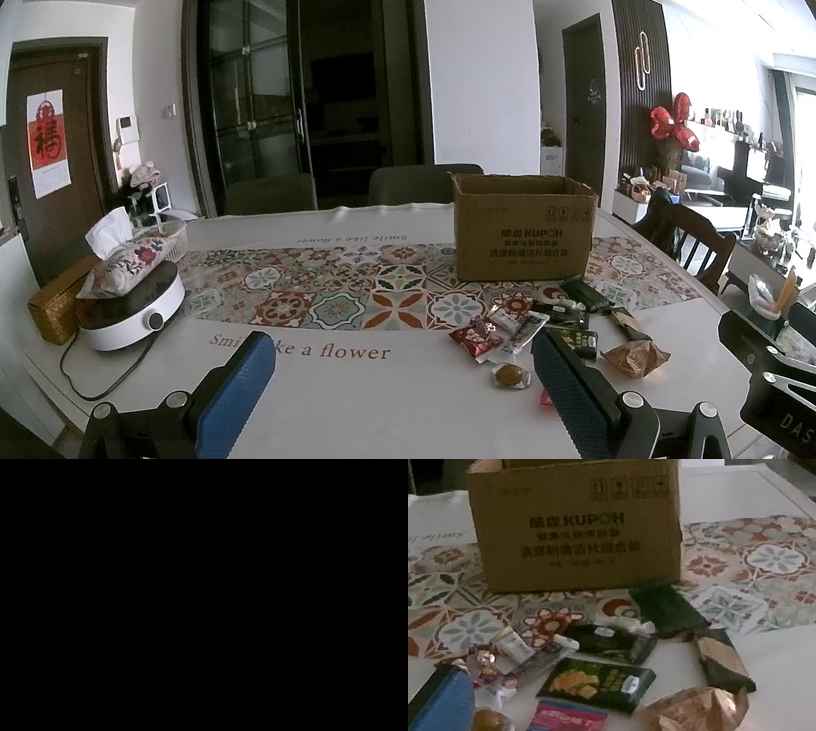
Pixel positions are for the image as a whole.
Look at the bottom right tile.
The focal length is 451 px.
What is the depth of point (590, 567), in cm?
49.5
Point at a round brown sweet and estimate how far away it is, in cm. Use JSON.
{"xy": [489, 724], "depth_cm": 30.7}
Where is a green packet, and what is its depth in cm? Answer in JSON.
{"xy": [598, 684], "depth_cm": 35.0}
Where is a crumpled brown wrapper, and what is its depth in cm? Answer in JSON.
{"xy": [698, 717], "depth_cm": 29.0}
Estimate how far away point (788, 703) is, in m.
0.332
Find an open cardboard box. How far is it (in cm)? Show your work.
Pixel: (576, 513)
Edge pixels: (472, 516), (679, 508)
Span in pixels = sqrt((679 - 472)^2 + (516 - 508)^2) = 207 px
Real span ≈ 22.6 cm
Distance from the camera = focal length * real span / span in pixels = 451 * 22.6 / 207 = 49.2 cm
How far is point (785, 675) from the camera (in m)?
0.362
